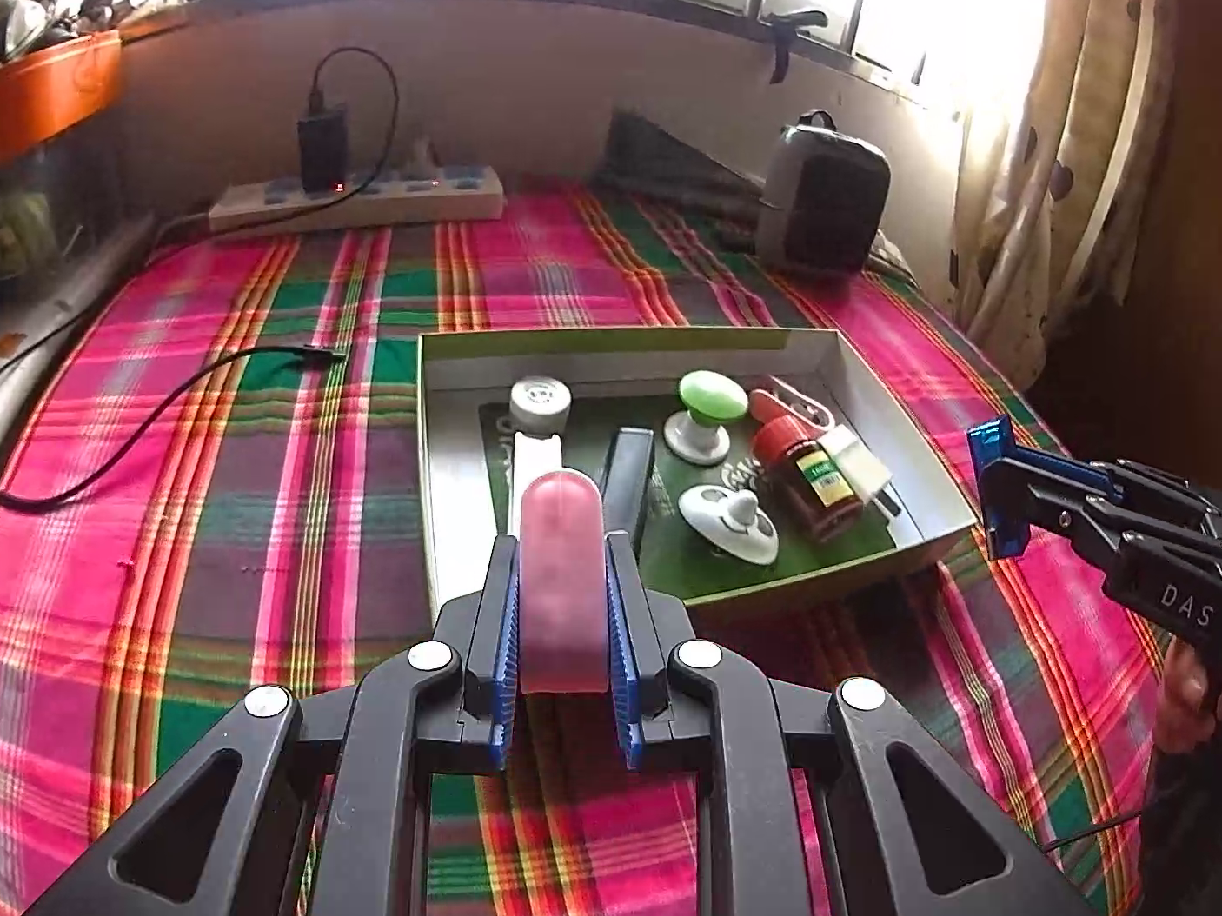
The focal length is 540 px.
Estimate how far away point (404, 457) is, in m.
0.23
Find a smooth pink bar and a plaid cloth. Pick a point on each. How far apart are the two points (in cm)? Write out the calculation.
Smooth pink bar: at (564, 640), depth ≈ 9.7 cm
Plaid cloth: at (250, 546), depth ≈ 18.6 cm
Difference across the image ≈ 12.5 cm
Depth difference = 18.6 - 9.7 = 8.9 cm
Straight-line distance = sqrt(difference across the image^2 + depth difference^2) = sqrt(12.5^2 + 8.9^2) = 15.3 cm
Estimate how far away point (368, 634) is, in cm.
16.9
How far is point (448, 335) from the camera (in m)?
0.24
